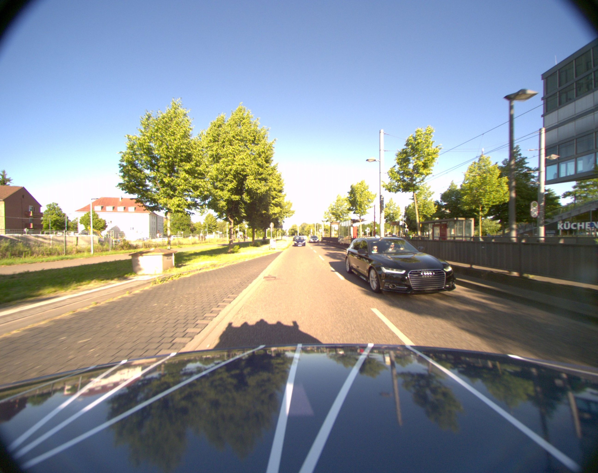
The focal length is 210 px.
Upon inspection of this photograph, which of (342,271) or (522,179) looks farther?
(522,179)

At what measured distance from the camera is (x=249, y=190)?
17386 mm

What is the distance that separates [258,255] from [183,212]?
273 inches

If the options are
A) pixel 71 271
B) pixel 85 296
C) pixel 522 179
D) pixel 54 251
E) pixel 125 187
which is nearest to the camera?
pixel 85 296

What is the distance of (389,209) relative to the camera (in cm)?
3964

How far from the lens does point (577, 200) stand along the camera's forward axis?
5536 cm

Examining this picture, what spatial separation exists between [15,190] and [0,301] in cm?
7077

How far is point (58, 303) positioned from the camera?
192 inches

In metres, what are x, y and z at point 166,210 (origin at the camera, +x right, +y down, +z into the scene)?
(-6.40, -1.38, 10.08)

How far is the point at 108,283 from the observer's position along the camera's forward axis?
22.4 feet

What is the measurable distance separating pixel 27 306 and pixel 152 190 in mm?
6412

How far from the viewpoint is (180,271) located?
30.0 ft

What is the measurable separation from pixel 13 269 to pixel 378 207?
21.8 m

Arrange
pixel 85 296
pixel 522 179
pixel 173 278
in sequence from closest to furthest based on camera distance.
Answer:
pixel 85 296, pixel 173 278, pixel 522 179

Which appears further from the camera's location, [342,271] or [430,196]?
[430,196]

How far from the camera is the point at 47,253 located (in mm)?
14206

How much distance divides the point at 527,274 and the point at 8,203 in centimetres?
7800

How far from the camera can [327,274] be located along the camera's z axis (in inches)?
355

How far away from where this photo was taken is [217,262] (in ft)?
39.7

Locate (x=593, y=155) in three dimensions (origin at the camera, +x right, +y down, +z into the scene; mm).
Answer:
(42205, -12006, 30245)

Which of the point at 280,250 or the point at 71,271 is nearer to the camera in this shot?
the point at 71,271

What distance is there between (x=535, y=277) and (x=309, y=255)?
13.1 meters

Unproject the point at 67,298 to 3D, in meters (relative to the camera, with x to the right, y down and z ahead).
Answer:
(-5.82, 1.49, 5.24)
